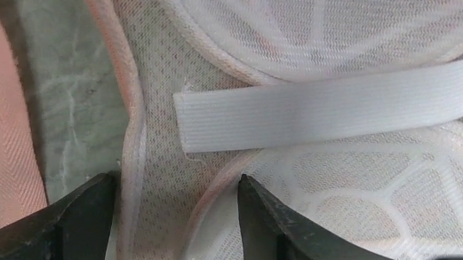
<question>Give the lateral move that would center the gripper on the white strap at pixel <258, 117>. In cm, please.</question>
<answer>Right: 3 centimeters.</answer>
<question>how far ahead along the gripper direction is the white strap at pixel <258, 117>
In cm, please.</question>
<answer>About 1 centimeter.</answer>
